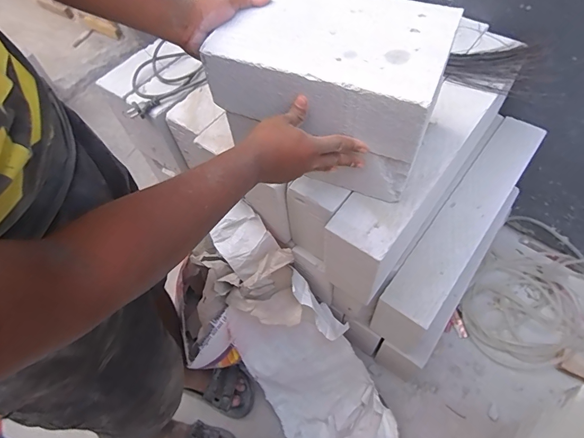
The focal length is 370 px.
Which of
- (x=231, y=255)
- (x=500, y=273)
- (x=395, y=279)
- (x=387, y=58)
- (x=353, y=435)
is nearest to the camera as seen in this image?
(x=387, y=58)

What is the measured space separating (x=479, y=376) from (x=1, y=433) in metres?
1.253

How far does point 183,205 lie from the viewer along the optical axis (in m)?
0.340

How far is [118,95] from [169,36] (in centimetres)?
35.9

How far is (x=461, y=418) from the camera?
0.908 meters

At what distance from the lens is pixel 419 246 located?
743mm

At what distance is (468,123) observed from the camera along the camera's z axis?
0.648 metres

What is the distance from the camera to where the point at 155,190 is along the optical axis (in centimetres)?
34.2

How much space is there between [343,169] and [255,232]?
0.271m

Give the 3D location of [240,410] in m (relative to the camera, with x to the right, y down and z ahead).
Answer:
(-0.133, 0.491, 0.950)

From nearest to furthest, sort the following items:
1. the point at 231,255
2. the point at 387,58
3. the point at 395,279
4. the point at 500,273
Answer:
1. the point at 387,58
2. the point at 395,279
3. the point at 231,255
4. the point at 500,273

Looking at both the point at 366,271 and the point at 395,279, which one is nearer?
the point at 366,271

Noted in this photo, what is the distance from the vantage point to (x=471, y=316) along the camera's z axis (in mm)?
1026

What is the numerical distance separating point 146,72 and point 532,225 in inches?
43.77

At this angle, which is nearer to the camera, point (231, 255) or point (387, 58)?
point (387, 58)

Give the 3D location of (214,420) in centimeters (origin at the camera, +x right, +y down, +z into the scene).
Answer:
(-20.1, 52.3, 95.8)

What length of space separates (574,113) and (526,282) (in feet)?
1.618

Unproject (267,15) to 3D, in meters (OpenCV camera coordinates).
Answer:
(-0.034, -0.285, 0.519)

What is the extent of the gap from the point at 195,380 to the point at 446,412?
63.5 centimetres

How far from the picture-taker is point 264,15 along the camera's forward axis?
519mm

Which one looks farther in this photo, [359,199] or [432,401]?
[432,401]

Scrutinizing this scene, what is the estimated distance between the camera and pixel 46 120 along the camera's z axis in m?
0.335

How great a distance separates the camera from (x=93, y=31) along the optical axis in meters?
1.965
